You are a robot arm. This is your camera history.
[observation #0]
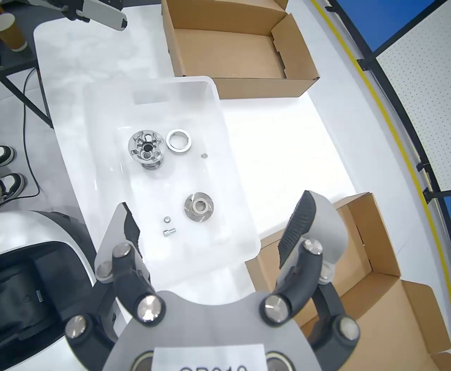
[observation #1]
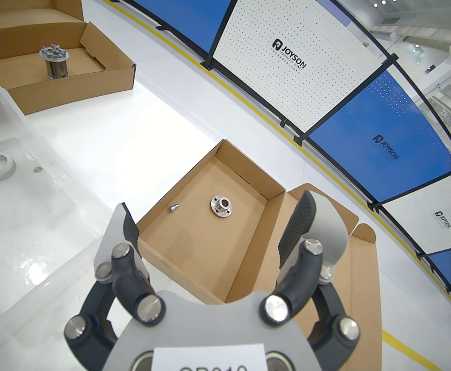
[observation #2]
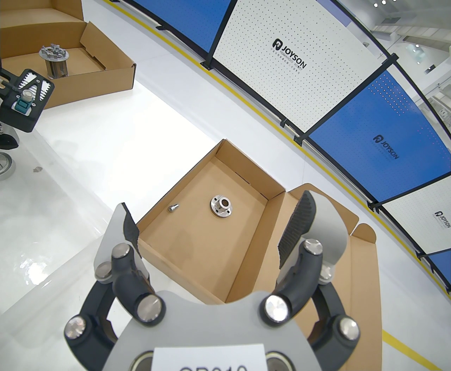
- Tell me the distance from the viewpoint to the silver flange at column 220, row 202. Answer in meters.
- Depth: 0.377 meters.
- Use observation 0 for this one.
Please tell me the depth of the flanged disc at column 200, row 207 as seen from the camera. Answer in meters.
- The depth is 0.321 meters.
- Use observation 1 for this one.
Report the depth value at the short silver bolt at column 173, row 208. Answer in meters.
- 0.336 meters, roughly.
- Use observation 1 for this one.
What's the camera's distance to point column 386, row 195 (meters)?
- Close to 1.781 meters.
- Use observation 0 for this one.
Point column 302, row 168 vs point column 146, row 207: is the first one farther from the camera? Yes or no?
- yes
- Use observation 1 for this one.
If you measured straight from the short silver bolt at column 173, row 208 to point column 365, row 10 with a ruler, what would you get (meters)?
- About 2.035 meters.
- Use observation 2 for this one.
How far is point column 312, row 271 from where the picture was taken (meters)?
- Depth: 0.069 meters.
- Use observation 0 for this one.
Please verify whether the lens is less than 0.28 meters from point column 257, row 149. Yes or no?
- no
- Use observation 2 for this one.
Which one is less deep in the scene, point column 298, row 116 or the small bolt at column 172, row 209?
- Closer: the small bolt at column 172, row 209
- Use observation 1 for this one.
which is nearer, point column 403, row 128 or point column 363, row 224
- Point column 363, row 224.
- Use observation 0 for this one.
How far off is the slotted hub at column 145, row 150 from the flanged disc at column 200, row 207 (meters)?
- Looks like 0.137 meters.
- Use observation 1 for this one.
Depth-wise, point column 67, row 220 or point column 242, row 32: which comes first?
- Point column 67, row 220 sits closer.
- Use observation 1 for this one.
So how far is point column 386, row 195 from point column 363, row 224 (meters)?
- Just about 2.066 meters.
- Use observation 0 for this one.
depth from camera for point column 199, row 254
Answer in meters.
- Depth: 0.305 meters.
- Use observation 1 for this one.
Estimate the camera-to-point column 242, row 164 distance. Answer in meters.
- I'd say 0.433 meters.
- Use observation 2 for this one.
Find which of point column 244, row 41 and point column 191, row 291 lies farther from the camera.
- Point column 244, row 41, it's more distant.
